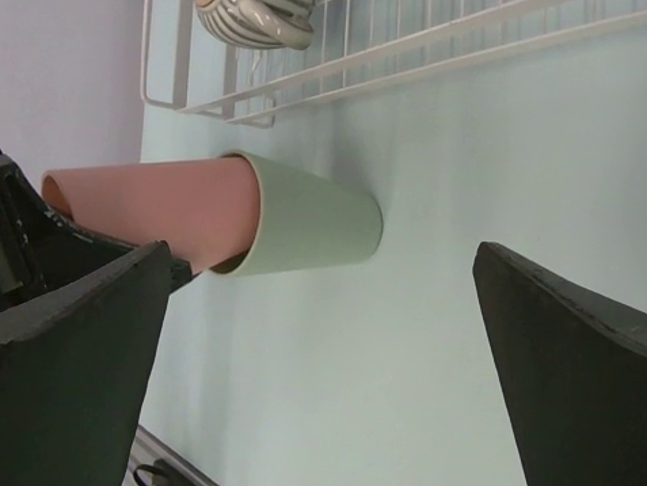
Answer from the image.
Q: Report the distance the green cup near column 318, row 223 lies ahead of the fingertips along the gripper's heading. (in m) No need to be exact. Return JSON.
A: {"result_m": 0.13}
